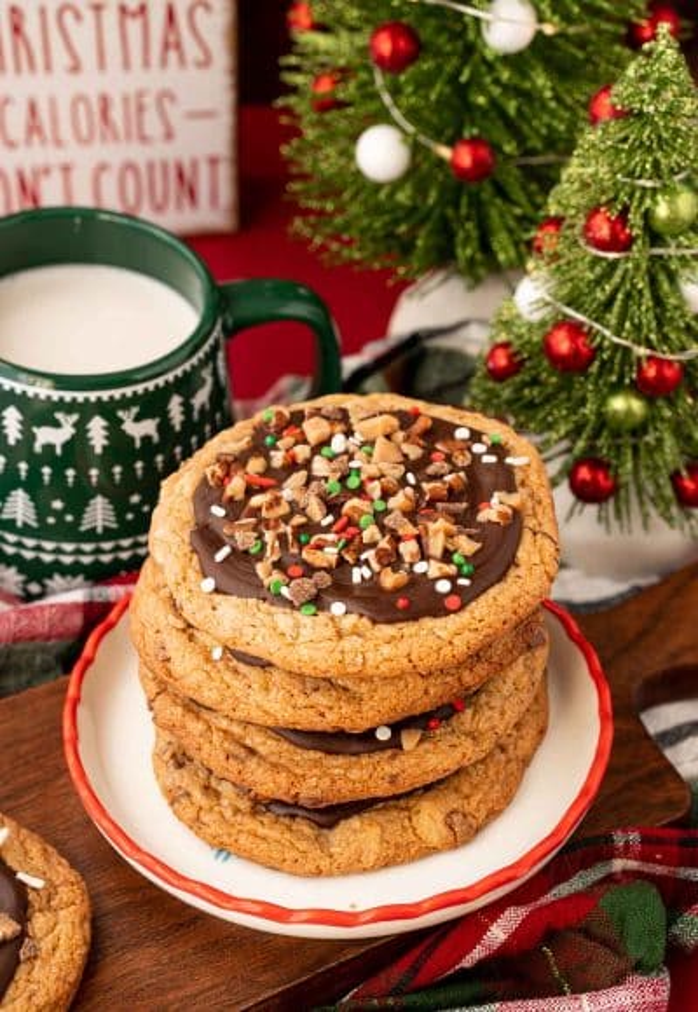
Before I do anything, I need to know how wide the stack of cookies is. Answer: Approx. 4.5 inches.
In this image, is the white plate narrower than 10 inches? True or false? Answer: True.
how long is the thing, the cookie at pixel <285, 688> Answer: Approx. 4.2 inches.
